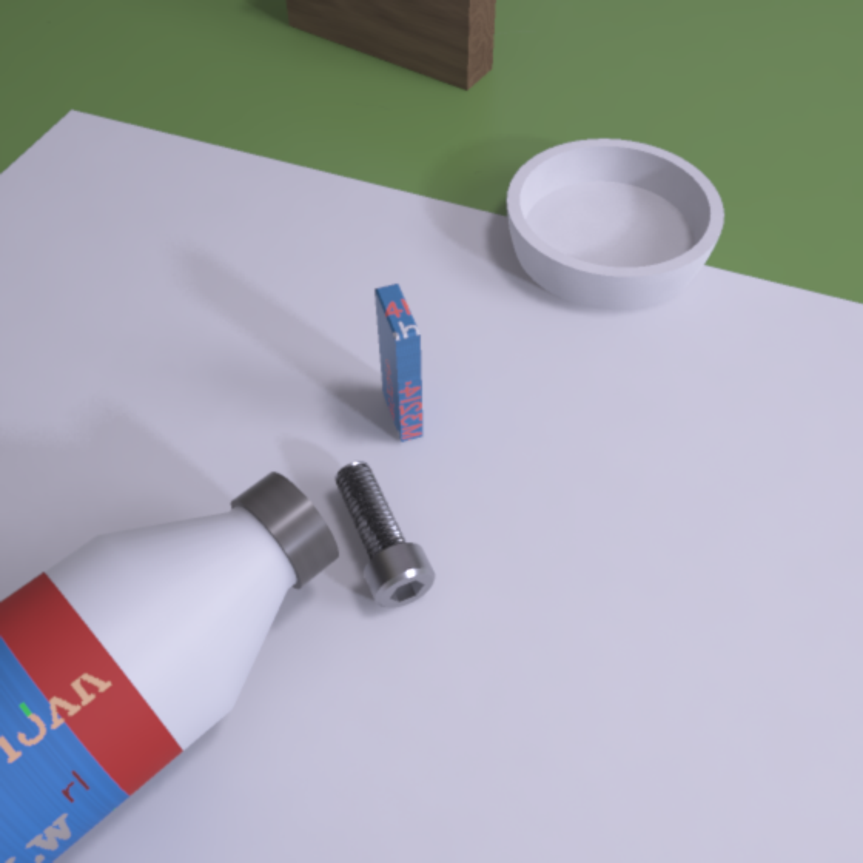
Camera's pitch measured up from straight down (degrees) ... 37°
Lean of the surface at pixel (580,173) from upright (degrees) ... 13°
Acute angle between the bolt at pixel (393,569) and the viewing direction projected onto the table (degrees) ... 23°
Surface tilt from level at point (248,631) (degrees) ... 75°
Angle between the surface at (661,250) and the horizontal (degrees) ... 0°
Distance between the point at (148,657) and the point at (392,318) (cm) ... 11 cm
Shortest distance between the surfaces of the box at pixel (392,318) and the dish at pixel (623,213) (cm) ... 7 cm
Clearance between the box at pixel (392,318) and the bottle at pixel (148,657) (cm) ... 5 cm
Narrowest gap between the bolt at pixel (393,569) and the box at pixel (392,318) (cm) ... 2 cm
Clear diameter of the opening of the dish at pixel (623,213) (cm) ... 7 cm
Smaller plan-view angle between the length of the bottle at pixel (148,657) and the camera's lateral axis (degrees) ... 44°
